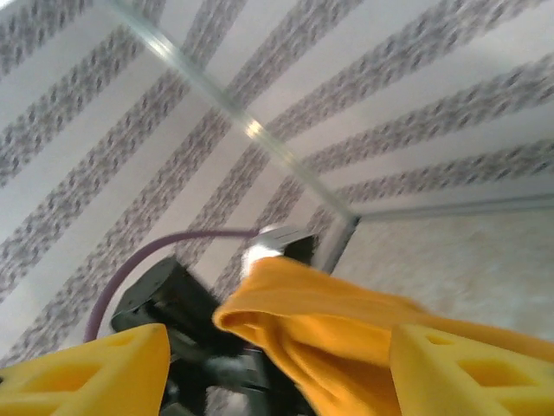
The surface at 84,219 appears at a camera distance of 71.3 cm.
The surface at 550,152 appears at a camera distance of 52.3 cm.
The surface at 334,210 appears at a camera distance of 101.3 cm.
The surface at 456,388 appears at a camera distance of 6.2 cm.
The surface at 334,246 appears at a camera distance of 100.1 cm.
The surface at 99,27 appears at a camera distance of 74.9 cm.
